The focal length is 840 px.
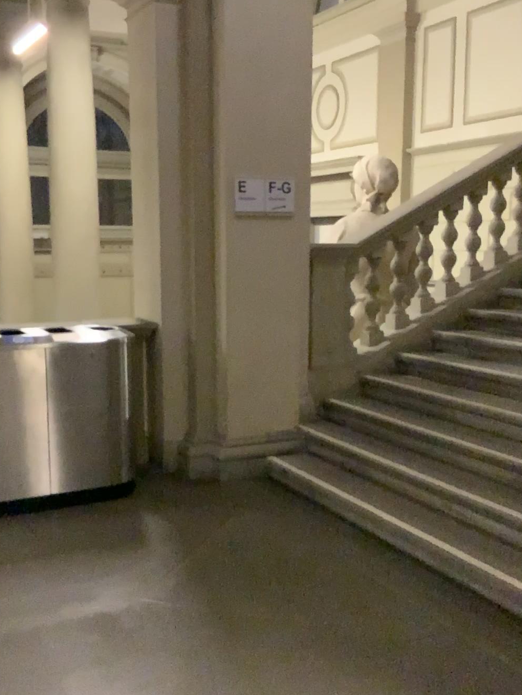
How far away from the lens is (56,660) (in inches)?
121

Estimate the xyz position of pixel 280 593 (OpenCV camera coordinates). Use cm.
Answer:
(9, 108, 369)

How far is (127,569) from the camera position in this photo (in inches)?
155

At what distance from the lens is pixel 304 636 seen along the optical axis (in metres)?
3.28

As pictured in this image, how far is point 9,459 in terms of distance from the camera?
15.5 feet

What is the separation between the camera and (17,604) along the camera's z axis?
3.53 m

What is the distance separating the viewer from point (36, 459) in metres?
4.80

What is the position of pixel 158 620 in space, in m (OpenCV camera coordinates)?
(-0.42, 1.11, 3.40)

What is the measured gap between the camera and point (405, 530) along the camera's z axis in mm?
4102

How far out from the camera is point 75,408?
4865 mm

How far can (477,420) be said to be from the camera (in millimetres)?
4992
